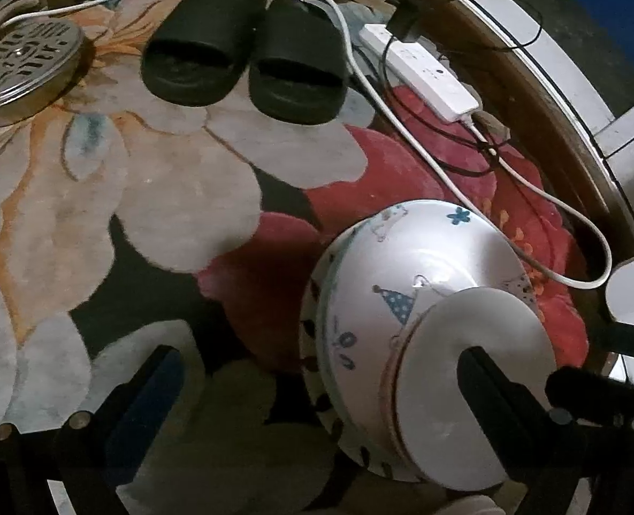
I want to know how far the point at (178, 126) is from the camera. (in cm) Answer: 23.9 centimetres
I want to know how far the point at (488, 116) is from the camera. (in cm) Answer: 43.9 centimetres
I want to know how far the point at (61, 182) is from the camera. (in cm) Answer: 18.7 centimetres
I want to know how far the point at (106, 222) is from the camera. (in cm) Answer: 19.2 centimetres
I want to know how far the point at (431, 330) is from the camera. (in cm) Answer: 14.6 centimetres
